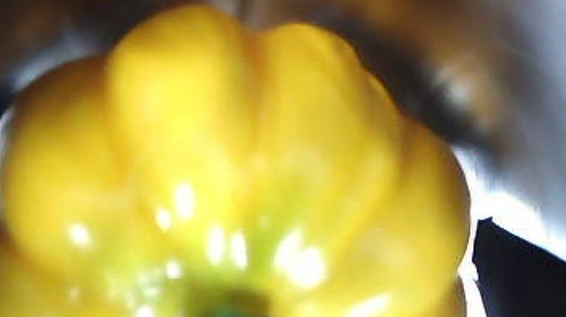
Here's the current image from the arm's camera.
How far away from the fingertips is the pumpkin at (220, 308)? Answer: I estimate 27 mm.
